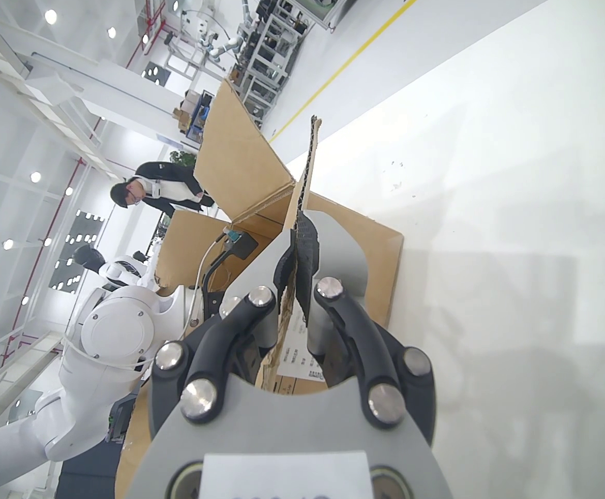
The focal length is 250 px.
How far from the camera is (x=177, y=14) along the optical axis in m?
5.214

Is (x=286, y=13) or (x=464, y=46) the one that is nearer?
(x=464, y=46)

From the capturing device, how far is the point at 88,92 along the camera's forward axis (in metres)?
4.748

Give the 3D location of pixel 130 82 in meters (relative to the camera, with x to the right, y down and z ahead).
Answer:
(-3.897, -3.725, 5.061)

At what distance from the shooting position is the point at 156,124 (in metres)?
5.465

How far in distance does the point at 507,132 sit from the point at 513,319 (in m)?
0.178

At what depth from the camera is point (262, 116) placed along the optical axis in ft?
17.835

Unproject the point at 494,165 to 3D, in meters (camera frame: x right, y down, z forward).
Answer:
(0.189, -0.082, 0.233)

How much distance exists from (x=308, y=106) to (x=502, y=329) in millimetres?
3214

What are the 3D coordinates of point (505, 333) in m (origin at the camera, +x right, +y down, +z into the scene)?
(0.161, 0.067, 0.195)

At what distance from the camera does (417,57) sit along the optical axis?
133.8cm

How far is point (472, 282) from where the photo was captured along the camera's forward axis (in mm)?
227

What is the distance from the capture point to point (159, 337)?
307mm

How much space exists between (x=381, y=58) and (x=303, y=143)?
1115mm

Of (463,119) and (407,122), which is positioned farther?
(407,122)

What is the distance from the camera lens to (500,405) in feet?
0.603

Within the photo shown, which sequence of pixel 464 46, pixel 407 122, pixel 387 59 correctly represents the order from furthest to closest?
pixel 387 59, pixel 464 46, pixel 407 122

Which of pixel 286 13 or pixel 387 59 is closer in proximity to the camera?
pixel 387 59

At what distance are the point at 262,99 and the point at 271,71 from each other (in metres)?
0.548

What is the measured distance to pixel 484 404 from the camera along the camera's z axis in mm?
193

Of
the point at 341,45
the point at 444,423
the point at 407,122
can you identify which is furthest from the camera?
the point at 341,45

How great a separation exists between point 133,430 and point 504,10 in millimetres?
1749

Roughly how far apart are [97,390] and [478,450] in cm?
40.1
